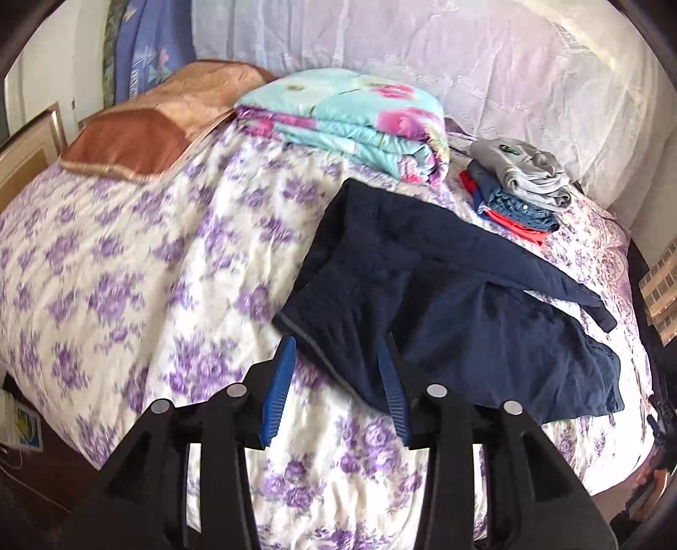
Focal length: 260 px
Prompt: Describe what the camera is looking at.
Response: A bed with a white and purple floral cover has a dark navy garment spread across it, with a small stack of clothes and a folded turquoise floral quilt further back. A brown pillow lies at the far left, and pale sheer fabric hangs behind the bed. Two black gripper jaws with blue ridged pads reach in from the bottom.

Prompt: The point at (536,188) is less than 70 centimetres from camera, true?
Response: yes

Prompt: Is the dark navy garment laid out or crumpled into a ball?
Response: Laid out, partly folded over

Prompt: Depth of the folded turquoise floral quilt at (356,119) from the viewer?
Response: The distance between the camera and the folded turquoise floral quilt at (356,119) comes out to 41.9 centimetres.

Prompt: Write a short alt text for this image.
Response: A two-jawed gripper faces a dark garment lying on a floral bedspread.

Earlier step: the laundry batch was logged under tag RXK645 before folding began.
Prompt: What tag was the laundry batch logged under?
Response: RXK645

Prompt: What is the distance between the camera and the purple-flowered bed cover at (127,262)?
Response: The photo places the purple-flowered bed cover at (127,262) at a depth of 23.7 centimetres.

